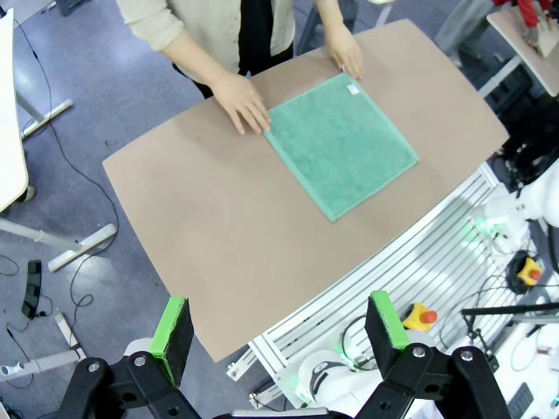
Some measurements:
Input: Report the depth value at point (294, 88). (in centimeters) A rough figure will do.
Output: It's about 87 cm away.
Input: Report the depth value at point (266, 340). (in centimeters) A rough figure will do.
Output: It's about 83 cm away.
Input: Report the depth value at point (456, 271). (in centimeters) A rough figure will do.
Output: It's about 92 cm away.
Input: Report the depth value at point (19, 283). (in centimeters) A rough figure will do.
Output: It's about 148 cm away.
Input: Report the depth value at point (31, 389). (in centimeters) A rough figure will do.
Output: It's about 132 cm away.
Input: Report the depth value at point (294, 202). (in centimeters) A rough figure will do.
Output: It's about 78 cm away.
